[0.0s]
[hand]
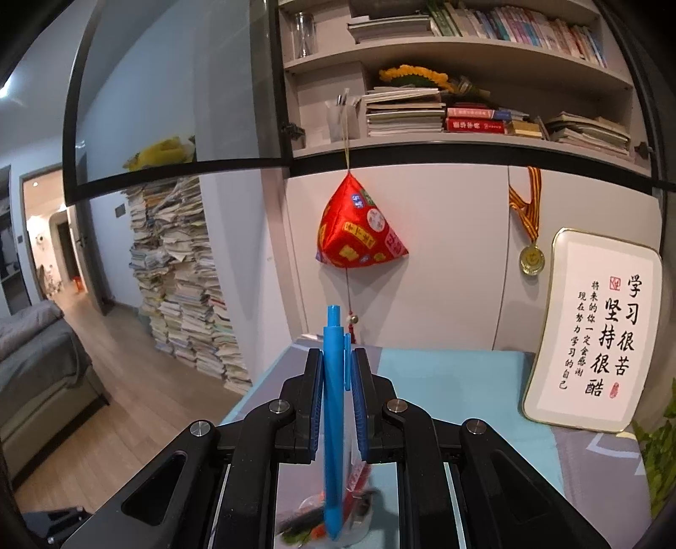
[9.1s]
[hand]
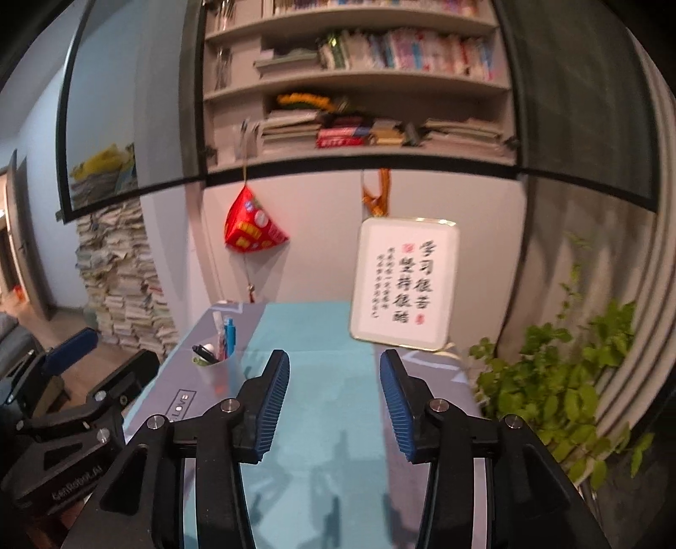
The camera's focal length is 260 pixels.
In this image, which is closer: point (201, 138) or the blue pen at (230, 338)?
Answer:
blue pen at (230, 338)
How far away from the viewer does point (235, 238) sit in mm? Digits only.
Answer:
631
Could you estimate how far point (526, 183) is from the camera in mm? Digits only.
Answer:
616
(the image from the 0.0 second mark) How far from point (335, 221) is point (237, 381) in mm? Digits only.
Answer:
914
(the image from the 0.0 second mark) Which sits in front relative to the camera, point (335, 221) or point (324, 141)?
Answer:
point (335, 221)
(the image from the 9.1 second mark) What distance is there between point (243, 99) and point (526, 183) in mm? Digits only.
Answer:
967
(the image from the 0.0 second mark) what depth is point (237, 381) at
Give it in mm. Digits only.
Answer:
1052
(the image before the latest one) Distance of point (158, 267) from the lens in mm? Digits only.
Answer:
1020
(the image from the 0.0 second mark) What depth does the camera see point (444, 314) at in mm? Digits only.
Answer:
580
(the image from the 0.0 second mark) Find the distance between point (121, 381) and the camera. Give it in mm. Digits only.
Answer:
1087
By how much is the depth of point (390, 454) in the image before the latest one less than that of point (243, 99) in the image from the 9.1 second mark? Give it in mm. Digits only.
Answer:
598
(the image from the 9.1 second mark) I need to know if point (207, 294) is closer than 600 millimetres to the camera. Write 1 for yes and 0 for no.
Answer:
0
